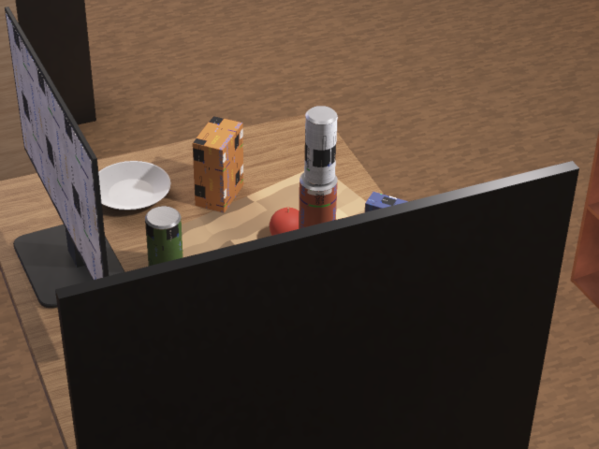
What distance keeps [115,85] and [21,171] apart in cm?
63.2

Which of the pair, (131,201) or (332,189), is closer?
(332,189)

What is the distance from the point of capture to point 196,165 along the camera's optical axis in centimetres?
260.6

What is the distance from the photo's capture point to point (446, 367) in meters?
2.15

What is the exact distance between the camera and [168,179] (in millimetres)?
2701

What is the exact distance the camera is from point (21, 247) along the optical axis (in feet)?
8.36

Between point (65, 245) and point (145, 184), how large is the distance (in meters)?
0.24

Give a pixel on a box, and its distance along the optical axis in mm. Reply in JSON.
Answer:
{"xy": [218, 164], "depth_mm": 2583}

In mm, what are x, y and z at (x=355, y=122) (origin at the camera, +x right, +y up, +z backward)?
(174, 320, -4160)

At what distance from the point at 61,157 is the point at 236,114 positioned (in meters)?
1.90

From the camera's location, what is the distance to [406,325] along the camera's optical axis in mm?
2050

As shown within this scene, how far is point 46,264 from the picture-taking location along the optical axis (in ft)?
8.24

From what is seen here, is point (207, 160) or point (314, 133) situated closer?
point (314, 133)

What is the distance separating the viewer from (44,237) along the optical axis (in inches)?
101.34

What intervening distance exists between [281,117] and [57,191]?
180.9 centimetres

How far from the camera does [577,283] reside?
356.7 centimetres

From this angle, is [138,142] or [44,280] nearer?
[44,280]

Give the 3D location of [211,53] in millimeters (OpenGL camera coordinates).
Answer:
(-293, 572, -4461)
